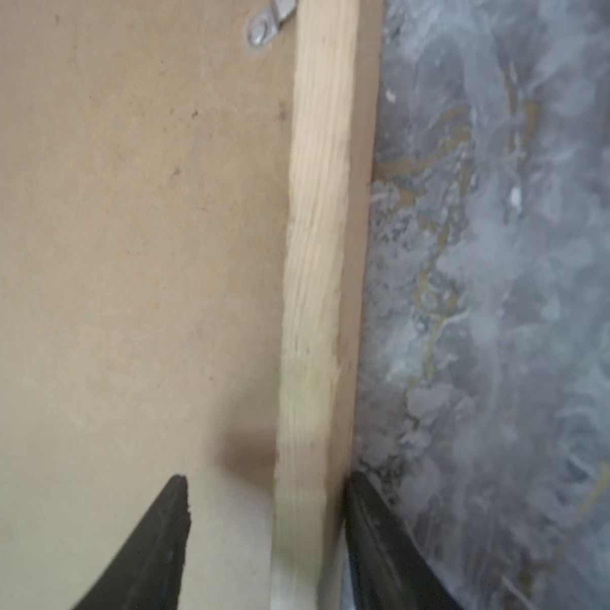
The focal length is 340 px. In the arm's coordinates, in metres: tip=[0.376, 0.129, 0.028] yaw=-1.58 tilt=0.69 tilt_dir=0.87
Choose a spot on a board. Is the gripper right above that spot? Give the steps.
Board: pixel (95, 265)
Going straight down, the gripper lands at: (274, 480)
Offset right in the picture: about -0.072 m
Offset up in the picture: about 0.060 m
Picture right, in the arm's axes = (cos(yaw), sin(yaw)) = (cos(-1.58), sin(-1.58)) = (-0.009, -1.000)
Picture up, in the arm's axes = (-sin(yaw), cos(yaw)) = (1.000, -0.009)
Move = offset right * picture right + offset up * picture up = -0.072 * (-0.009, -1.000) + 0.060 * (1.000, -0.009) = (0.061, 0.071) m
Target = tip + move = (0.376, 0.129) + (0.061, 0.071) = (0.437, 0.200) m
Length of the move = sqrt(0.061^2 + 0.071^2) = 0.094 m
Lined up (within 0.02 m)? 0.094 >= 0.02, so no
